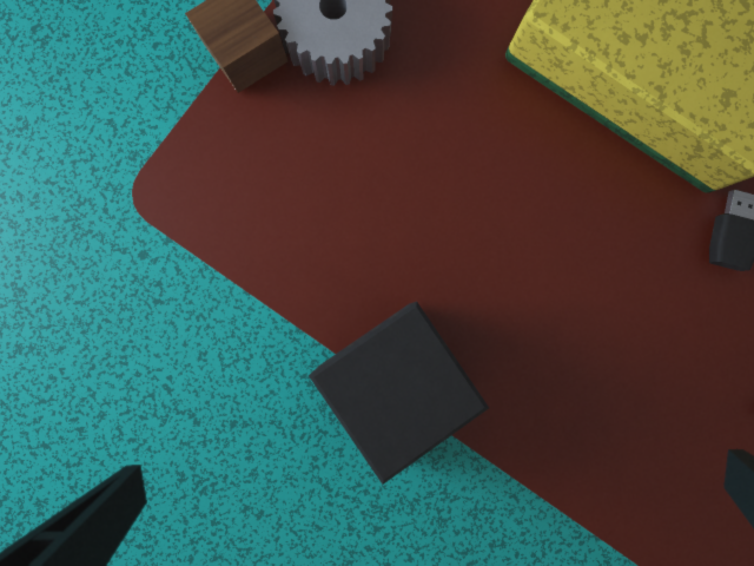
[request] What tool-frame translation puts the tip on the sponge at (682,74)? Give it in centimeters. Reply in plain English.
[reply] From the current fingertip position, the sponge at (682,74) is reached by moving 9.9cm to the right, 7.8cm up and 15.1cm forward.
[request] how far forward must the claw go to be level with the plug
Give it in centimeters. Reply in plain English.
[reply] The remaining forward travel before the fingers are even with the plug is 16.3cm.
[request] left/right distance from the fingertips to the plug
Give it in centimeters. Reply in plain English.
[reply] The sideways correction needed to align the end effector with the plug is 13.5cm to the right.
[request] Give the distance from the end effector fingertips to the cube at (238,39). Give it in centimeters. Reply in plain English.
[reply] Measured at the fingertips, my distance to the cube at (238,39) is 19.2cm.
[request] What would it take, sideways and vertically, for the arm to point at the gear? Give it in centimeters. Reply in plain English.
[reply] The planar move that aligns the end effector with the gear is 3.6cm to the left and 9.2cm up.
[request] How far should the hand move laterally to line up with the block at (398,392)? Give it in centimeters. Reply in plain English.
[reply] With respect to the gripper tips, the lateral displacement of the block at (398,392) is 1.0cm to the left.
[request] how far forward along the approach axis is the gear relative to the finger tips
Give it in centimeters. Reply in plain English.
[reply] Measured along the approach axis, the fingertips are short of the gear by 16.1cm.
